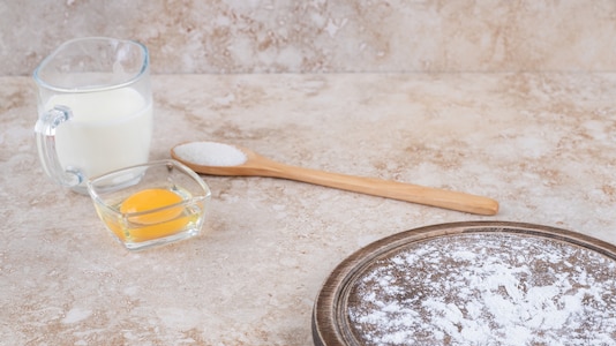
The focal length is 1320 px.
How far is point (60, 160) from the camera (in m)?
1.139
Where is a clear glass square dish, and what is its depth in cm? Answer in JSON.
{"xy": [151, 203], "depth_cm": 108.2}
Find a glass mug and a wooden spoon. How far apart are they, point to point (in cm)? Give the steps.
Glass mug: pixel (94, 110), depth ≈ 113.1 cm
Wooden spoon: pixel (360, 185), depth ≈ 117.0 cm
Offset in the image plane ≈ 23.7 cm
Depth offset = 117.0 - 113.1 = 3.9 cm
Straight-line distance = √(offset in the image plane² + depth offset²) = √(23.7² + 3.9²) = 24.0 cm
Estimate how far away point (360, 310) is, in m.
0.958
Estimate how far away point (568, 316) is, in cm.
95.5
